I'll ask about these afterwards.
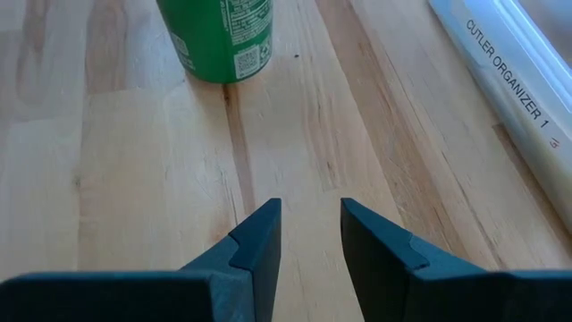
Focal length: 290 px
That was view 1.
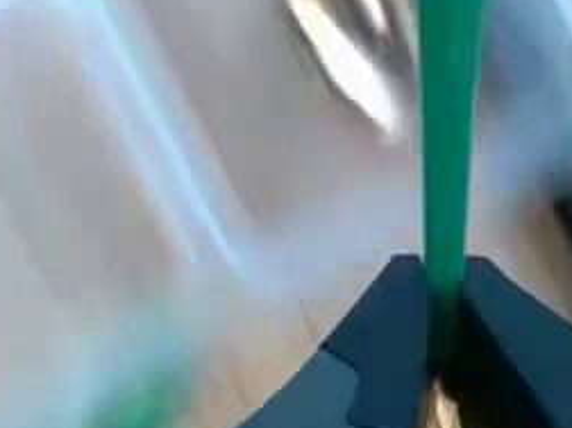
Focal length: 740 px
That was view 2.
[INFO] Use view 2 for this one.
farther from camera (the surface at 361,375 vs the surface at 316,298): surface at 316,298
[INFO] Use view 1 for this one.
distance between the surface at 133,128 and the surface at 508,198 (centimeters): 24
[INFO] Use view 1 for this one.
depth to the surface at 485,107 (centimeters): 20
